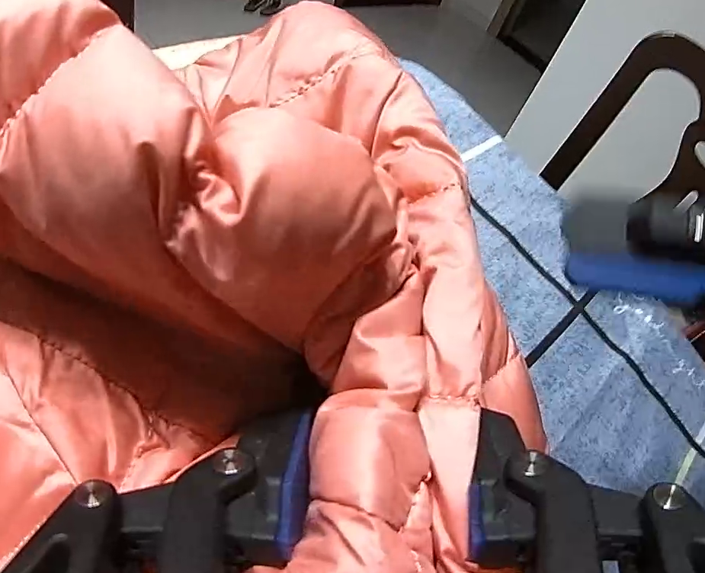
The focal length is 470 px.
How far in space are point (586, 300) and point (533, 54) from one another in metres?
2.52

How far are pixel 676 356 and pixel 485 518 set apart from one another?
1.175ft

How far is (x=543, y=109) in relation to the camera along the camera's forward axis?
129.5 centimetres

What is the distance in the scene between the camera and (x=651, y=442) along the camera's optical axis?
28.2 centimetres

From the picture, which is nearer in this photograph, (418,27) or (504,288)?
(504,288)

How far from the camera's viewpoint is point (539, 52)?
7.566ft

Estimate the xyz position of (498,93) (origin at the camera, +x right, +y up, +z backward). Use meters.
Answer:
(0.670, 0.890, -1.962)

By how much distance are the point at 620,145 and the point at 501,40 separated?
1.70 m

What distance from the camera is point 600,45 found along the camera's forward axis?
104.9 centimetres

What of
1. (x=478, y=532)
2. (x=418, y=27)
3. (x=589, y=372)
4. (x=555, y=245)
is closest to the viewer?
(x=478, y=532)

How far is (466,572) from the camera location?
7.2cm

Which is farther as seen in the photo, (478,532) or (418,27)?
(418,27)

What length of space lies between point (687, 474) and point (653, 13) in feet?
3.90

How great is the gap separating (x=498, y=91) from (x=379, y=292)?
2177 millimetres

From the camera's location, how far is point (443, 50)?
6.777 ft

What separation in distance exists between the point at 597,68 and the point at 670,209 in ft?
4.27

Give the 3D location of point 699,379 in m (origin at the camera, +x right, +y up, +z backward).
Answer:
(0.297, -0.087, -0.319)

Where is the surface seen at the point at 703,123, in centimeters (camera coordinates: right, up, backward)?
(47.7, 21.5, -47.8)

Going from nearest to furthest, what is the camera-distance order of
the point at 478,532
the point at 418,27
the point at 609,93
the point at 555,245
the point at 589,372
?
1. the point at 478,532
2. the point at 589,372
3. the point at 555,245
4. the point at 609,93
5. the point at 418,27

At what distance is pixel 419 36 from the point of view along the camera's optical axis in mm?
2084

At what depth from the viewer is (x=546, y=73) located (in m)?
1.22

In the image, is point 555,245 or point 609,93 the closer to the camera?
point 555,245

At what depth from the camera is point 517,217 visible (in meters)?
0.37
